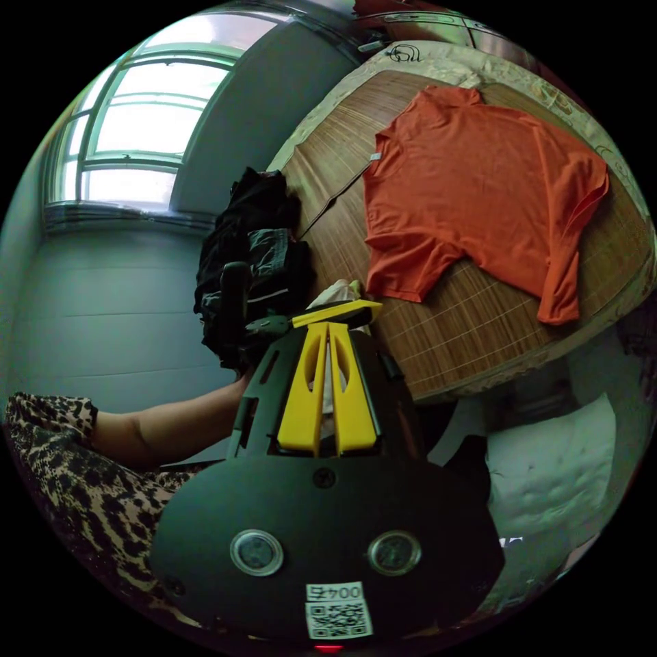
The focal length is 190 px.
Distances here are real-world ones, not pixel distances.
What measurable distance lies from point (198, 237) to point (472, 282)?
249.1 cm

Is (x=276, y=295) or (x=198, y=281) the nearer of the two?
(x=276, y=295)

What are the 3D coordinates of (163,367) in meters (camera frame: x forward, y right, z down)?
(1.113, -1.279, 0.269)

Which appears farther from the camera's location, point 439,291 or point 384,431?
point 439,291

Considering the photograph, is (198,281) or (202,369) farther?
(202,369)

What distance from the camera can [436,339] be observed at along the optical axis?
1.238 ft

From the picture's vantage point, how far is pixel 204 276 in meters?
0.742

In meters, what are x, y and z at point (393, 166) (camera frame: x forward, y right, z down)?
(0.405, 0.185, -0.475)

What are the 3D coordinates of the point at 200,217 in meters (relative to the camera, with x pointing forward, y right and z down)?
(1.532, -1.382, -1.225)

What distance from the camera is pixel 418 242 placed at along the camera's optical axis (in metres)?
0.383

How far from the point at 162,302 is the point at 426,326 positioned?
191.8 cm

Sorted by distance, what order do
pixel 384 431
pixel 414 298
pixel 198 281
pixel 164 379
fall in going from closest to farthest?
pixel 384 431
pixel 414 298
pixel 198 281
pixel 164 379

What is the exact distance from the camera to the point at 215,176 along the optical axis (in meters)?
1.264

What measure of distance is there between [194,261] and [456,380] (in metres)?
2.268

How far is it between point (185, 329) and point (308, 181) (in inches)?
57.79

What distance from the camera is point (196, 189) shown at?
4.224ft

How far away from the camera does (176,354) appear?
1.225 m

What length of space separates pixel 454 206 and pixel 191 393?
1.768 meters

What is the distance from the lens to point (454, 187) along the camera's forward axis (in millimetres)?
308

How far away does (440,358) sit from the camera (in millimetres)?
369

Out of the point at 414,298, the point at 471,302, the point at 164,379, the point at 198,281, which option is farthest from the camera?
the point at 164,379

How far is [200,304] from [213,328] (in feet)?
0.604

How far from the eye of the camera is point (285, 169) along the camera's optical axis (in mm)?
803
